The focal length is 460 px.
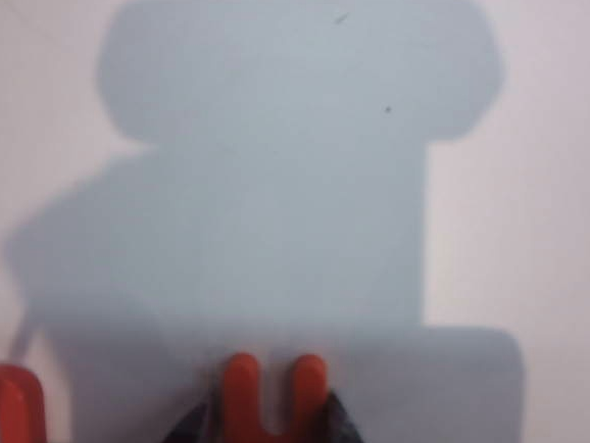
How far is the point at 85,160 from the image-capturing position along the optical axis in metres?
0.098

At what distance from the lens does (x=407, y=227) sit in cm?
9.5

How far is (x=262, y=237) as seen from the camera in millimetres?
97

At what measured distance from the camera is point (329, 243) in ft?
0.317

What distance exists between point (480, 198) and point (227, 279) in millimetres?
55

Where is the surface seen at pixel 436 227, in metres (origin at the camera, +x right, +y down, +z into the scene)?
(0.029, 0.001, 0.095)

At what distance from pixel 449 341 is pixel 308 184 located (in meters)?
0.044

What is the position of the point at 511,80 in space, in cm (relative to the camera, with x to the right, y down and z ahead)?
(4.3, -2.8, 9.1)

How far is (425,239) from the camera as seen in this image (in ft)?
0.312

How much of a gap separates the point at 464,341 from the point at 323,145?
0.167ft

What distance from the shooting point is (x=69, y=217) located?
0.326ft

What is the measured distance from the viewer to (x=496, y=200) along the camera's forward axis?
0.093 metres

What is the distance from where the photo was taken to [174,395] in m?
0.102

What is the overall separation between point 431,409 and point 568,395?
0.095ft

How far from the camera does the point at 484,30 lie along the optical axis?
0.090m

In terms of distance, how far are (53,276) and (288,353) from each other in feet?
0.172

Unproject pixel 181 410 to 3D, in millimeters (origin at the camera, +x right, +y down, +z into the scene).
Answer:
(-25, 41, 102)

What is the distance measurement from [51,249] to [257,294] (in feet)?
0.146
